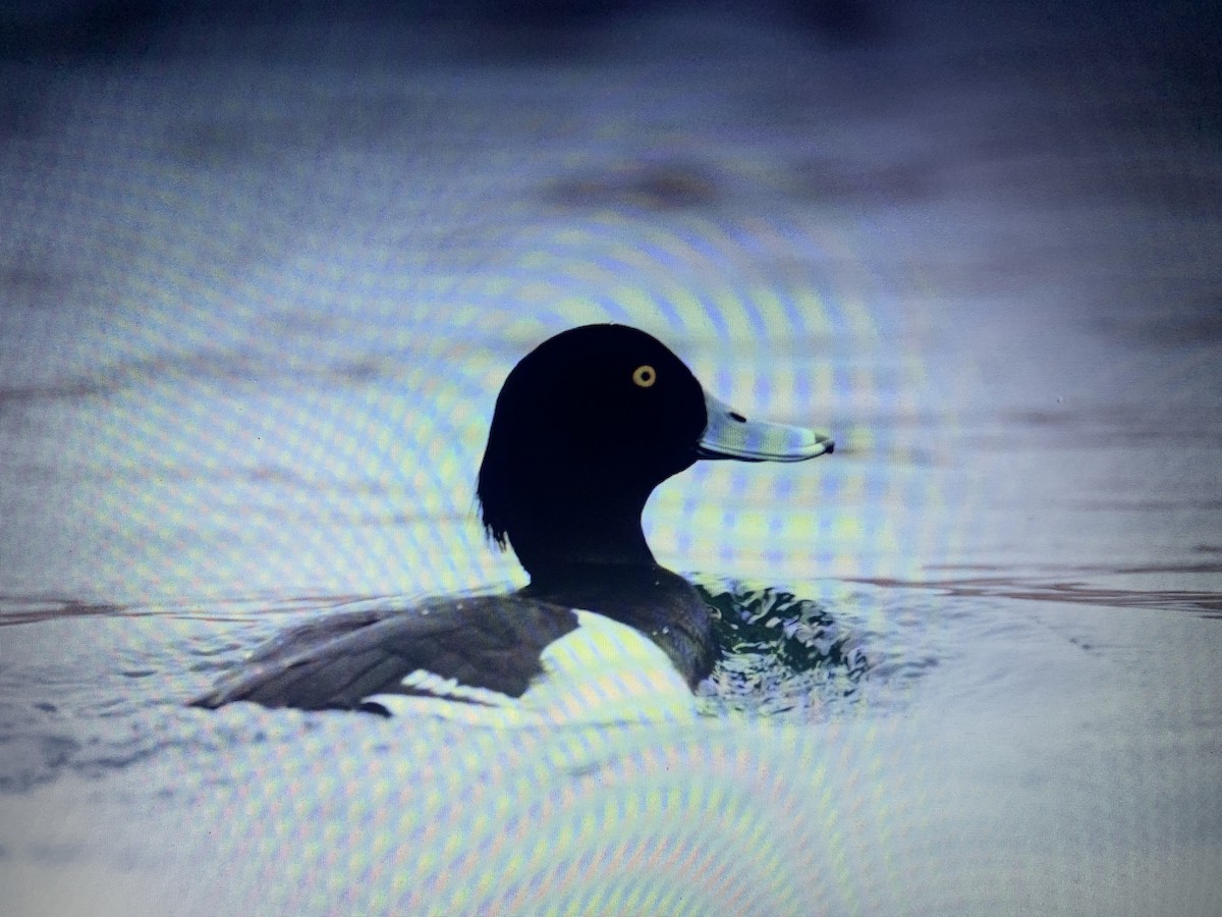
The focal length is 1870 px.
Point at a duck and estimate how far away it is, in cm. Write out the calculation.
Pixel: (567, 558)
Edges: (196, 705), (728, 408)
Span in pixels = √((728 - 196)² + (705 - 408)²) = 609 px
Actual span ≈ 20.0 cm
Depth = focal length × actual span / span in pixels = 1870 × 20.0 / 609 = 61.4 cm
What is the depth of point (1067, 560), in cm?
59.7
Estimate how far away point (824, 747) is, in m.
0.552
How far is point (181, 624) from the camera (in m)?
0.593
